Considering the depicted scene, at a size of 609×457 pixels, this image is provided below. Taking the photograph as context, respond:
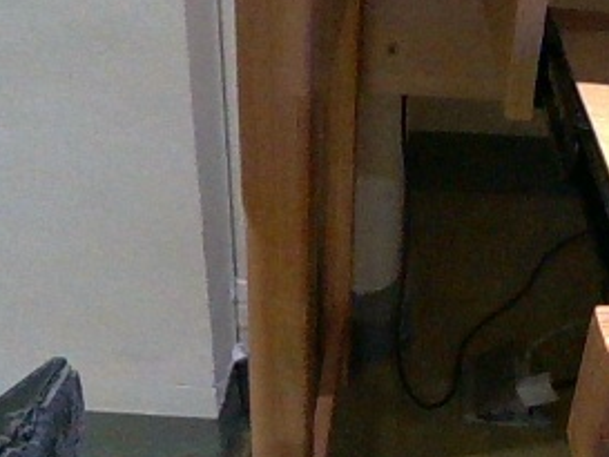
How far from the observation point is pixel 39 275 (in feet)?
2.898

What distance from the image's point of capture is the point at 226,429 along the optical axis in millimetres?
993

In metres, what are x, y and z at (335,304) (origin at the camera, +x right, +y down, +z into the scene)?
(0.038, 0.089, 1.052)

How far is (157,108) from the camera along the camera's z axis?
771 millimetres

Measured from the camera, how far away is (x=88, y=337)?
0.922 metres

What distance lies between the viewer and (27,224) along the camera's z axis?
33.48 inches

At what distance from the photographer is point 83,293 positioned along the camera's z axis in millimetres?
890

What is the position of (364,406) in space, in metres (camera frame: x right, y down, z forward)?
(0.078, 0.227, 1.137)

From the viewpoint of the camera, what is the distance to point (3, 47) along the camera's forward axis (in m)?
0.753

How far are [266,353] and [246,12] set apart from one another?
213 millimetres

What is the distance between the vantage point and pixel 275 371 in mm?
545

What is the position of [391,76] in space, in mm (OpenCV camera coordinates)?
(94, -164, 955)

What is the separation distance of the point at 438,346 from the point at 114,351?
491 millimetres

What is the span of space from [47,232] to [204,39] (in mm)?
249

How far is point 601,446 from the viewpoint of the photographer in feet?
0.788

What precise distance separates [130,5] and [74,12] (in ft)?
0.154

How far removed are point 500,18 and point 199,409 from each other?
646 mm
